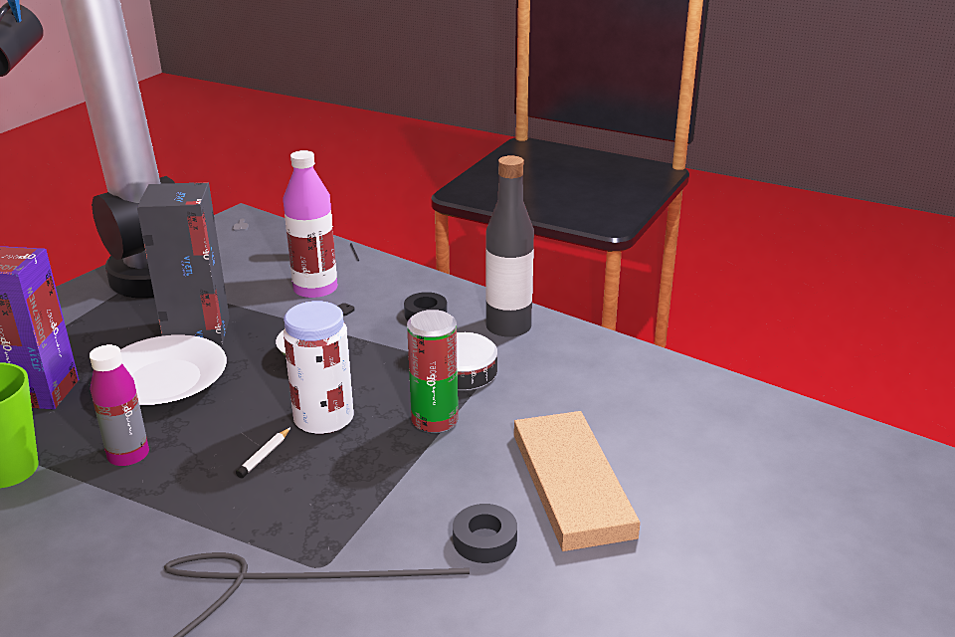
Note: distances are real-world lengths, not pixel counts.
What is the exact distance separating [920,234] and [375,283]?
82.78 inches

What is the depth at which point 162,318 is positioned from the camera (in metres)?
1.249

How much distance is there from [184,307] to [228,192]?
2053 mm

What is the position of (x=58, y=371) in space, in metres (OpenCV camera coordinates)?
(-0.487, 0.062, 1.159)

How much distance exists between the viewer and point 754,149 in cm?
323.1

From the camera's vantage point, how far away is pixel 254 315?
4.400 ft

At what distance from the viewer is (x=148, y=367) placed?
122.5 cm

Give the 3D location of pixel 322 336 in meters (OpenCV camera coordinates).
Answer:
(-0.163, 0.019, 1.049)

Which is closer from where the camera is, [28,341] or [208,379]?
[28,341]

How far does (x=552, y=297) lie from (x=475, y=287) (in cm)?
122.9

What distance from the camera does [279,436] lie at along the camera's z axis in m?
1.096

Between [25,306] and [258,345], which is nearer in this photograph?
[25,306]

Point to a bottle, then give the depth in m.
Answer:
[509, 255], 1.230 m

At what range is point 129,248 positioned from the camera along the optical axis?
1.340 metres

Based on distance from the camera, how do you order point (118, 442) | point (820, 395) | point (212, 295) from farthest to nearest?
point (820, 395)
point (212, 295)
point (118, 442)

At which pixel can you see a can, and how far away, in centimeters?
[433,370], 106.7 centimeters

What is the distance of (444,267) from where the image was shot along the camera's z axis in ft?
6.920

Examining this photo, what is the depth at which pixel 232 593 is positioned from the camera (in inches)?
35.79

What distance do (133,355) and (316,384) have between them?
0.978 ft
